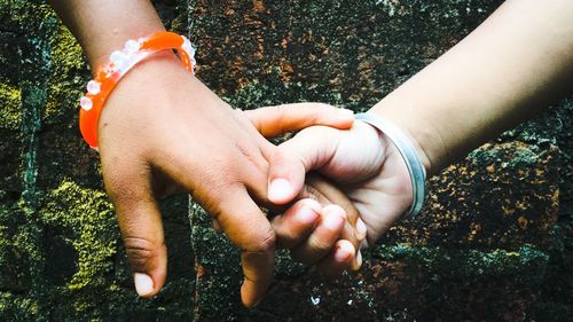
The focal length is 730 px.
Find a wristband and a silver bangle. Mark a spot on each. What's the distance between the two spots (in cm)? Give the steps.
Wristband: pixel (120, 70), depth ≈ 33.2 cm
Silver bangle: pixel (406, 156), depth ≈ 36.3 cm
Gap across the image ≈ 14.1 cm
Depth gap = 36.3 - 33.2 = 3.1 cm
Distance = √(gap across the image² + depth gap²) = √(14.1² + 3.1²) = 14.4 cm
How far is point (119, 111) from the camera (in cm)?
33.1
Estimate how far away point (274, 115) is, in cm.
37.7
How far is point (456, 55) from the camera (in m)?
0.368
